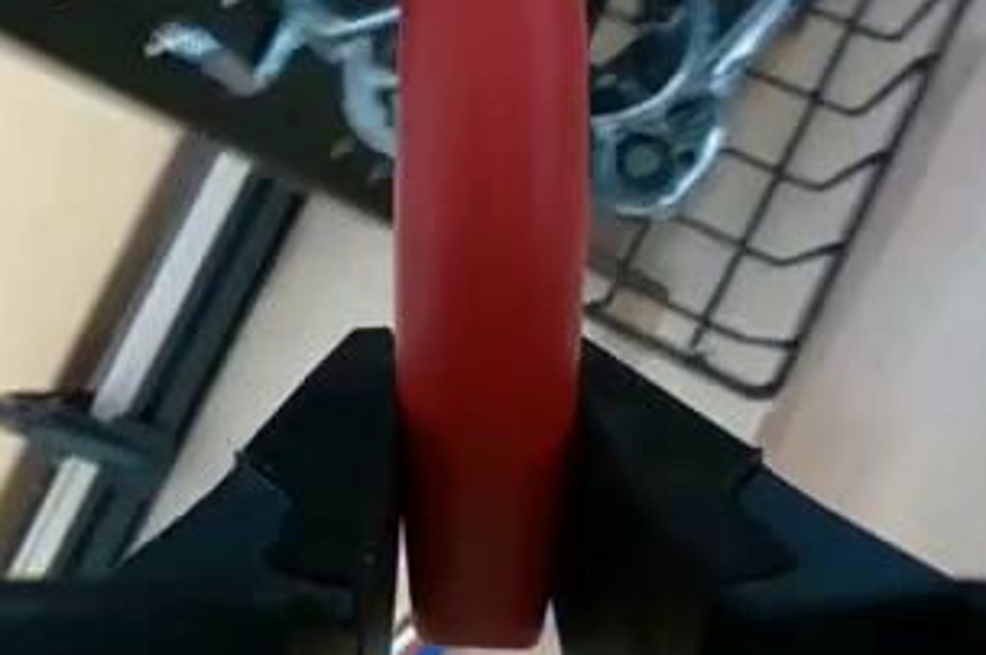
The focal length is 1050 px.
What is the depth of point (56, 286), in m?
0.451
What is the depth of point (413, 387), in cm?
8.4
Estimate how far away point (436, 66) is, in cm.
8.1
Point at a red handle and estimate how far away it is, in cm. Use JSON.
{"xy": [491, 192], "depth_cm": 8.1}
